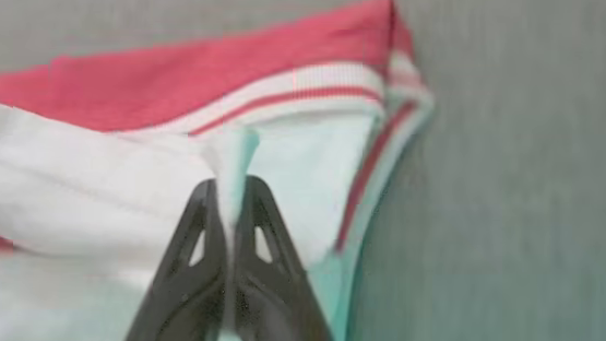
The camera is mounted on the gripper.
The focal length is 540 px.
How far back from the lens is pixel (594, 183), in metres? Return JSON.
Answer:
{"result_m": 0.145}
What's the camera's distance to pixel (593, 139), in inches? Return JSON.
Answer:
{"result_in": 5.9}
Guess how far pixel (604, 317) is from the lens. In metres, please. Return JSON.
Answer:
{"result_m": 0.132}
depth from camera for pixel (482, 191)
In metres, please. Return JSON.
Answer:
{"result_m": 0.151}
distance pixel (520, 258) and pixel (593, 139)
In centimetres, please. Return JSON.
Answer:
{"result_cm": 3.7}
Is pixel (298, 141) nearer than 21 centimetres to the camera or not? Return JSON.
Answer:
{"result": true}
